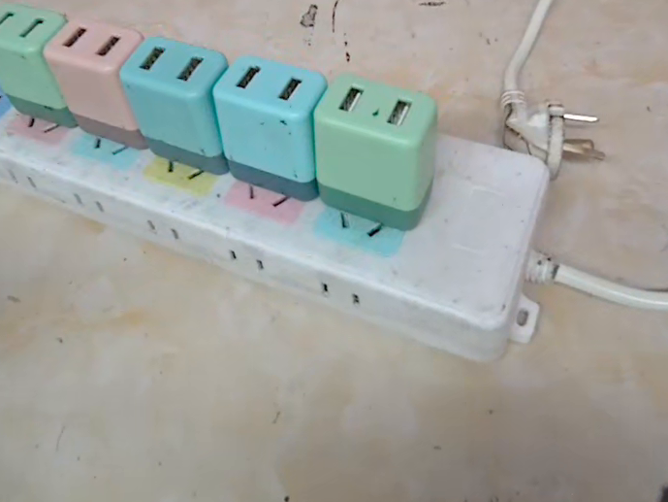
The breadth of the mint green plug at (x=375, y=121) is about 1.7 inches.
Measured from the camera, the power strip at (x=433, y=284) is 9.2 inches away.
